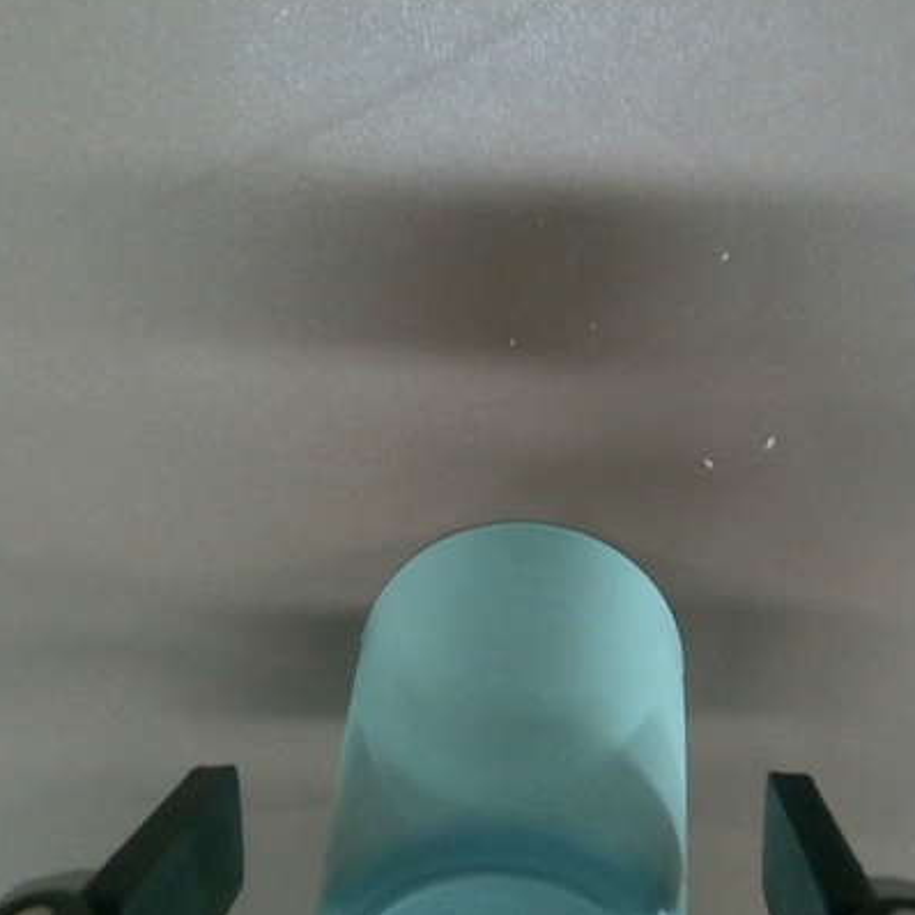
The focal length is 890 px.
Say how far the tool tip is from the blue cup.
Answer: 4.6 cm.
